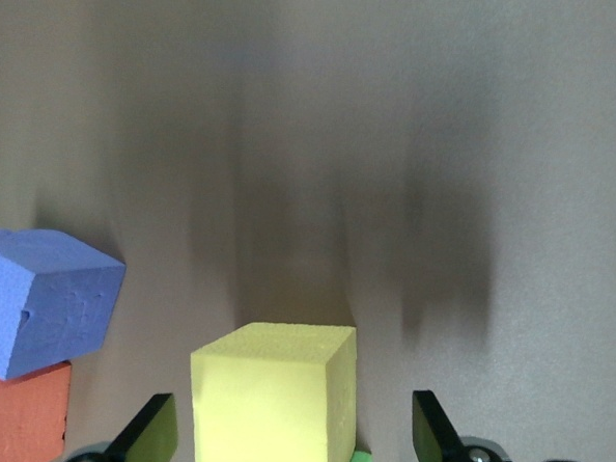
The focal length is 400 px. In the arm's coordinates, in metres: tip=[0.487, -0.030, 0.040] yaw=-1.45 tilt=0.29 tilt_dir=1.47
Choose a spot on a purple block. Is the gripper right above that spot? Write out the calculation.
Purple block: pixel (53, 286)
Spot straight below the gripper: (295, 397)
Offset right in the image ~ -0.129 m
Offset up in the image ~ 0.042 m
Image right, in the arm's axes = (cos(yaw), sin(yaw)) = (cos(-1.45), sin(-1.45)) = (0.121, -0.993)
Image up, in the arm's axes = (-sin(yaw), cos(yaw)) = (0.993, 0.121)
Move = offset right * image right + offset up * image up = -0.129 * (0.121, -0.993) + 0.042 * (0.993, 0.121) = (0.026, 0.133) m
New position = tip + move = (0.487, -0.030) + (0.026, 0.133) = (0.513, 0.103) m
Length of the move = sqrt(0.026**2 + 0.133**2) = 0.136 m
Lined up (within 0.02 m)? 0.136 >= 0.02, so no
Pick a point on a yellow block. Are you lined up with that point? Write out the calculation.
Yellow block: pixel (274, 384)
Spot straight below the gripper: (295, 397)
Offset right in the image ~ -0.002 m
Offset up in the image ~ 0.011 m
Image right, in the arm's axes = (cos(yaw), sin(yaw)) = (cos(-1.45), sin(-1.45)) = (0.121, -0.993)
Image up, in the arm's axes = (-sin(yaw), cos(yaw)) = (0.993, 0.121)
Move = offset right * image right + offset up * image up = -0.002 * (0.121, -0.993) + 0.011 * (0.993, 0.121) = (0.011, 0.003) m
New position = tip + move = (0.487, -0.030) + (0.011, 0.003) = (0.498, -0.027) m
Length of the move = sqrt(0.011**2 + 0.003**2) = 0.011 m
Lined up (within 0.02 m)? 0.011 < 0.02, so yes
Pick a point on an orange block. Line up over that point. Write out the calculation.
Orange block: pixel (27, 405)
Spot straight below the gripper: (295, 397)
Offset right in the image ~ -0.173 m
Offset up in the image ~ -0.032 m
Image right, in the arm's axes = (cos(yaw), sin(yaw)) = (cos(-1.45), sin(-1.45)) = (0.121, -0.993)
Image up, in the arm's axes = (-sin(yaw), cos(yaw)) = (0.993, 0.121)
Move = offset right * image right + offset up * image up = -0.173 * (0.121, -0.993) + (-0.032) * (0.993, 0.121) = (-0.053, 0.168) m
New position = tip + move = (0.487, -0.030) + (-0.053, 0.168) = (0.434, 0.138) m
Length of the move = sqrt((-0.053)**2 + 0.168**2) = 0.176 m
Lined up before moving (within 0.02 m)? 0.176 >= 0.02, so no
